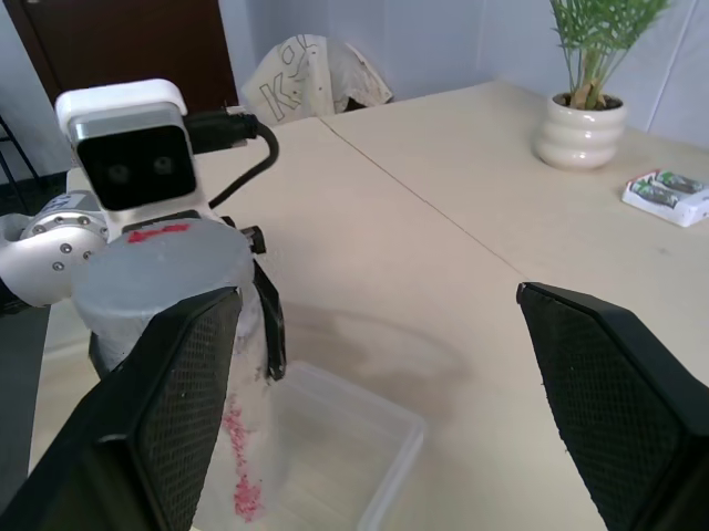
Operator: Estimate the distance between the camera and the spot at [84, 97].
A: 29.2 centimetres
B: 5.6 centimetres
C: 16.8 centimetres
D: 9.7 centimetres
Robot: C
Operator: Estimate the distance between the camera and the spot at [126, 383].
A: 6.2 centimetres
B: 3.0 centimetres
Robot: A
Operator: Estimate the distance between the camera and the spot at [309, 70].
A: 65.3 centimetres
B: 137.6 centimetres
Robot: B
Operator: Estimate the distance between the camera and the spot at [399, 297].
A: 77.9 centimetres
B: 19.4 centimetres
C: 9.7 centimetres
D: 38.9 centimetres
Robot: D
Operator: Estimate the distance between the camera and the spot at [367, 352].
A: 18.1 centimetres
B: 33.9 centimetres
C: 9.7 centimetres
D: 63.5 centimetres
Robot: B
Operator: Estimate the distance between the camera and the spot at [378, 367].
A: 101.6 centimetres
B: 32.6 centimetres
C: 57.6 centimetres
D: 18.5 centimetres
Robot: B
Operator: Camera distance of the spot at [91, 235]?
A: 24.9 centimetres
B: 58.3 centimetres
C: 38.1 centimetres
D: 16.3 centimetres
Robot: A
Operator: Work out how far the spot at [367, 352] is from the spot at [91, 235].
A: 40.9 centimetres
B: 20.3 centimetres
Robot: B
